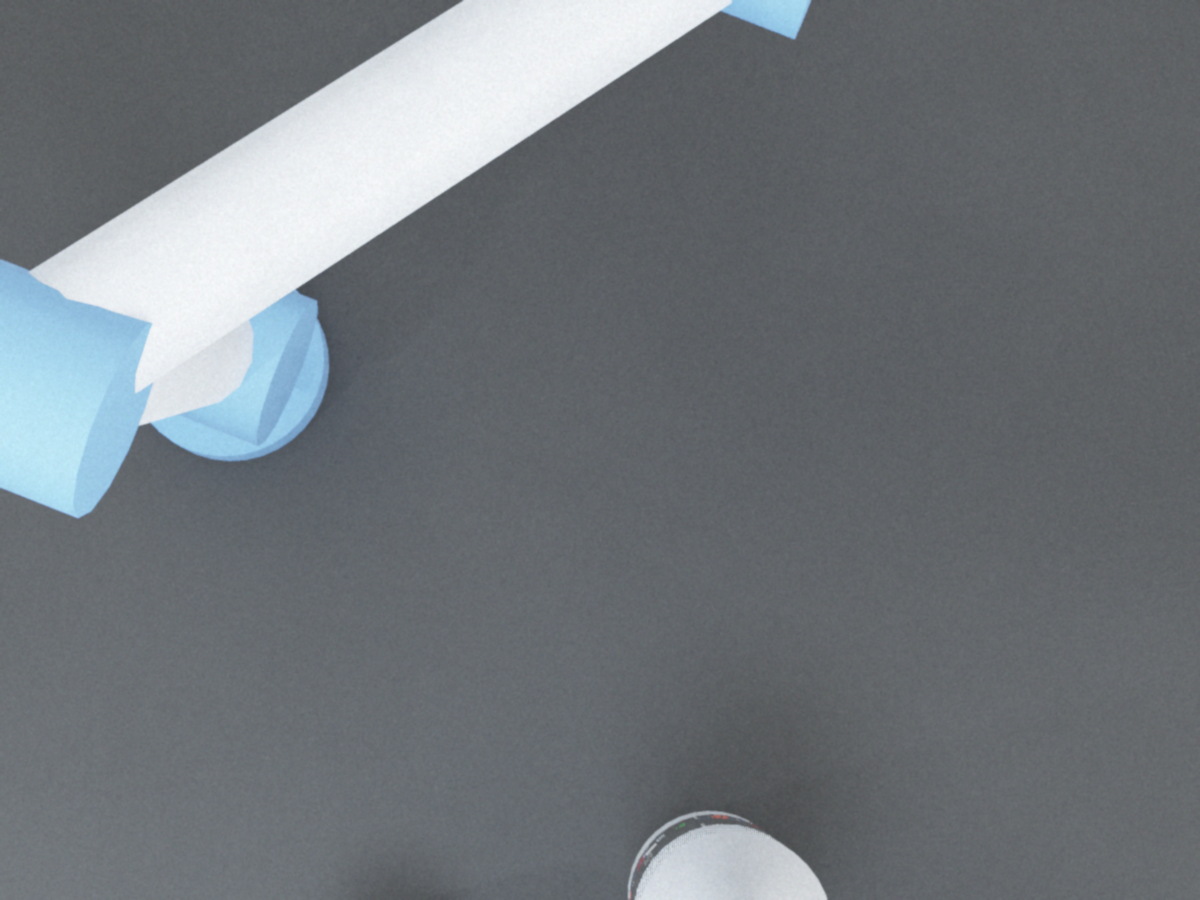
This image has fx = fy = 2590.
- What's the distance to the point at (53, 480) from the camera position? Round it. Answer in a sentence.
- The range from the camera to the point at (53, 480) is 3 feet.
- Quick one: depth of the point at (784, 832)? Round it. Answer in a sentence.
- In this image, the depth of the point at (784, 832) is roughly 5 feet.
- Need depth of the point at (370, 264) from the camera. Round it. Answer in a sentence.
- The point at (370, 264) appears at a camera distance of 5 feet.
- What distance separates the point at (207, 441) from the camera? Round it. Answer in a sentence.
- Along the camera's viewing axis, the point at (207, 441) is 5 feet out.
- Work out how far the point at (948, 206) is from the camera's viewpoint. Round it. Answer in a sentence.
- Measured from the camera, the point at (948, 206) is 5 feet away.
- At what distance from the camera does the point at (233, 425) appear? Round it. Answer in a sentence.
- Relative to the camera, the point at (233, 425) sits at a depth of 4 feet.
